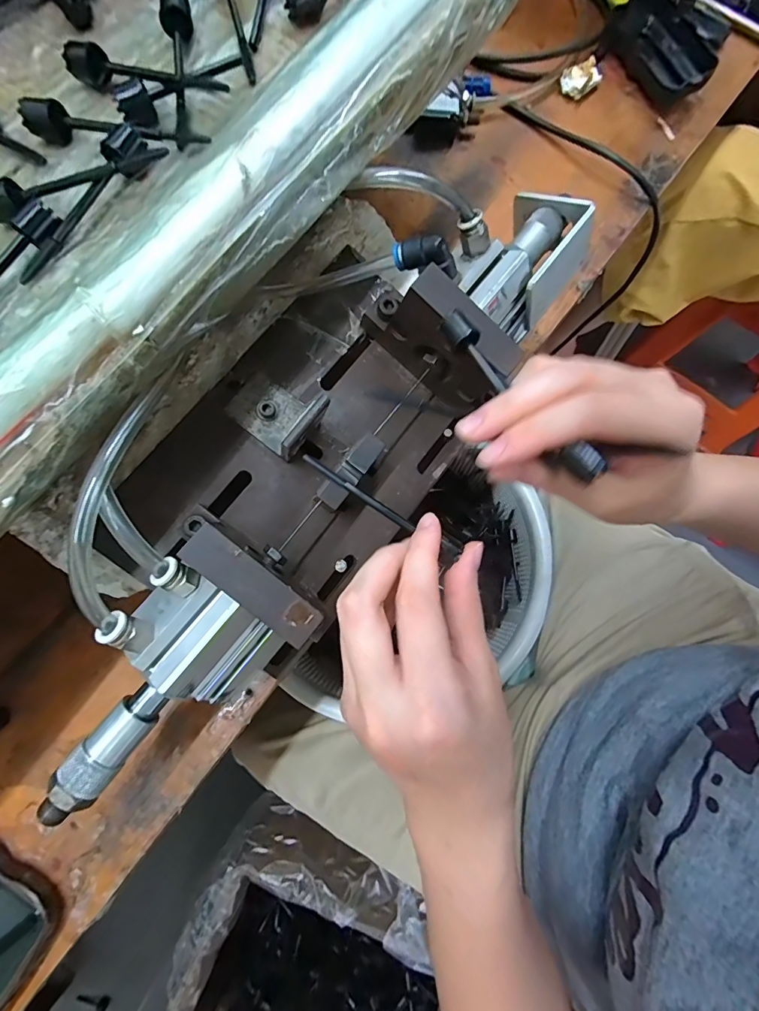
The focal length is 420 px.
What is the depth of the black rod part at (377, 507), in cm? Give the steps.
Endpoints: (308, 454), (456, 559)
Physical size ≈ 8.7 cm
Size in the image = √((456 - 308)² + (559 - 454)²) = 181 px
Depth = focal length · physical size / size in the image = 420 · 8.7 / 181 = 20.2 cm
